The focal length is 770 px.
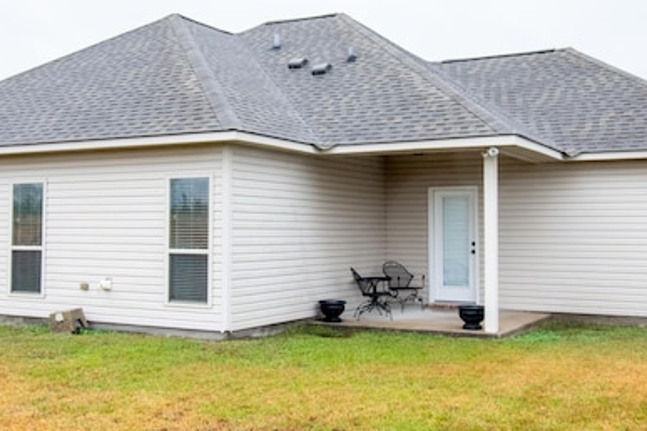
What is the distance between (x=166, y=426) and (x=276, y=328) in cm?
477

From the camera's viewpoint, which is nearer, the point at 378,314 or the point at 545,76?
the point at 378,314

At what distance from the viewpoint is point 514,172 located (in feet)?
40.7

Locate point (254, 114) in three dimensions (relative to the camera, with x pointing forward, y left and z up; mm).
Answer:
(10161, 907, 1337)

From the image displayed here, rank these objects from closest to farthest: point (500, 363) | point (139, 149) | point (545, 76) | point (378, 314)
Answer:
point (500, 363) → point (139, 149) → point (378, 314) → point (545, 76)

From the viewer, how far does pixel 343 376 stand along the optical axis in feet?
23.9

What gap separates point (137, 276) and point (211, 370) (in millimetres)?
2859

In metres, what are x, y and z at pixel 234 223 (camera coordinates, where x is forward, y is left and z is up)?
(9.37, 1.08, -0.09)

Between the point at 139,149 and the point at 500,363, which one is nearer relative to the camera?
the point at 500,363

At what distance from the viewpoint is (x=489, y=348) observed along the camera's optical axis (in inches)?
361

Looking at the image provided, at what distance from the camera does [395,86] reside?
1171cm

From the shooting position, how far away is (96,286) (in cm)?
1030

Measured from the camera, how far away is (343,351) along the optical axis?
8.69 metres

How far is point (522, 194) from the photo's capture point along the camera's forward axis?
12350 mm

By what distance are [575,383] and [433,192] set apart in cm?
593

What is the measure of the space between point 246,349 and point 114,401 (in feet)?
8.83

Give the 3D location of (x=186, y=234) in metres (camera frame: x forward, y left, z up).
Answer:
(9.61, 1.71, -0.24)

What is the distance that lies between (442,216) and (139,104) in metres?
5.21

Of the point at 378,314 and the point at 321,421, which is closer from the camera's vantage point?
the point at 321,421

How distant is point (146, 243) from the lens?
9.87m

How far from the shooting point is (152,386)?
678cm

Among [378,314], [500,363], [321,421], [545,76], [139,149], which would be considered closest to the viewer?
[321,421]

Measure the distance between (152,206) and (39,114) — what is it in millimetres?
2912
